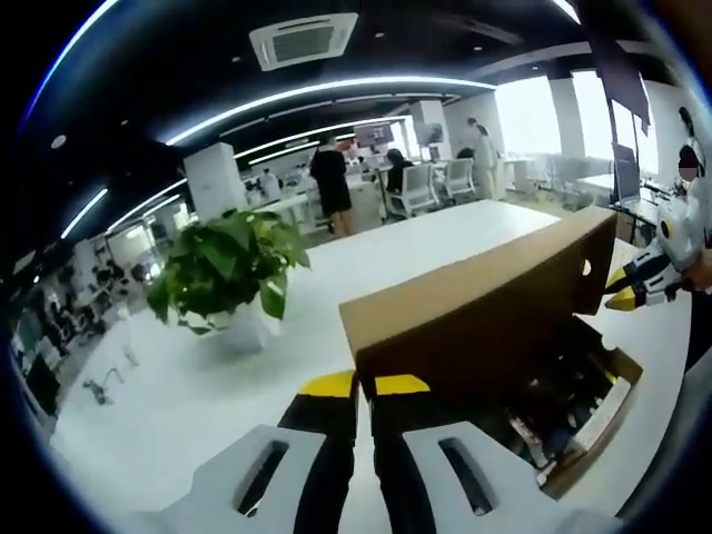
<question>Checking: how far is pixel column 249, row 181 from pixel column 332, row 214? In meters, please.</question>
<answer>4.08</answer>
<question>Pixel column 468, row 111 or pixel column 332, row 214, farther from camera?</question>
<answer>pixel column 468, row 111</answer>
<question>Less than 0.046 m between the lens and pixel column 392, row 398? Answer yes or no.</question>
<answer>No.</answer>
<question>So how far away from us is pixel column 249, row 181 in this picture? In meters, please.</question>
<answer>5.40</answer>
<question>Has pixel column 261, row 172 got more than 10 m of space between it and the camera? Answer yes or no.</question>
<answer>No.</answer>
